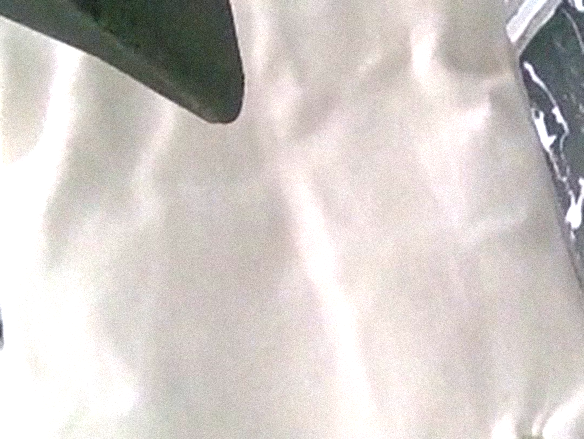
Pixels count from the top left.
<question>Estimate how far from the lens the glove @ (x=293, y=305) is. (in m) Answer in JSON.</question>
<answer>{"estimate_m": 0.182}</answer>
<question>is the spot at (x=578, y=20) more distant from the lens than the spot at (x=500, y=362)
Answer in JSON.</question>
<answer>{"estimate": true}</answer>
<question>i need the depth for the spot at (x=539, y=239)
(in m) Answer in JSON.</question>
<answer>{"estimate_m": 0.187}</answer>
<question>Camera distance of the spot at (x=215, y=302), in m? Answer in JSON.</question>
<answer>{"estimate_m": 0.182}</answer>
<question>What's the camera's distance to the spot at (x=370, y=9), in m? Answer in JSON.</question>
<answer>{"estimate_m": 0.193}</answer>
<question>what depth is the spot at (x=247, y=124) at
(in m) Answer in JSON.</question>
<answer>{"estimate_m": 0.187}</answer>
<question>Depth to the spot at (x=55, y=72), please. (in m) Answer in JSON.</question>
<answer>{"estimate_m": 0.186}</answer>
